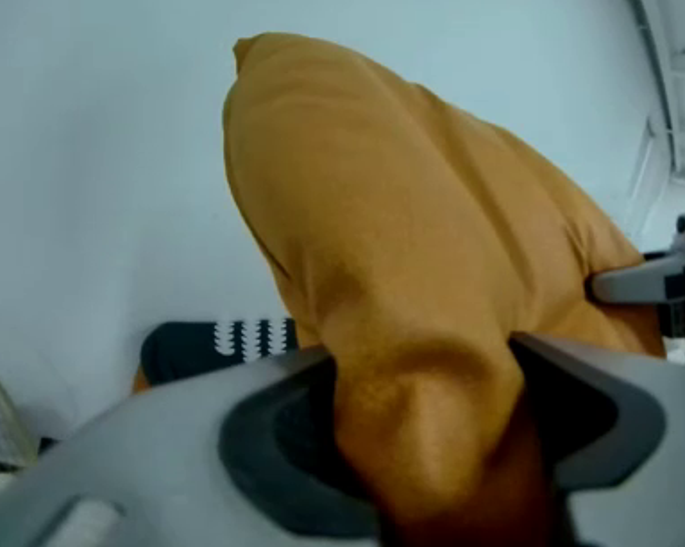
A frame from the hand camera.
| the surface at (671, 199) distance from viewpoint (millimetres) | 2858 |
| which farther the surface at (279, 306) vs the surface at (424, 27) | surface at (279, 306) |
| the surface at (490, 31) distance to camera (millimetres) | 592 |
| distance camera to the surface at (668, 231) (millimetres) | 2994 |
| 3D distance between the surface at (668, 231) and the surface at (490, 31) (millimetres) | 6673 |
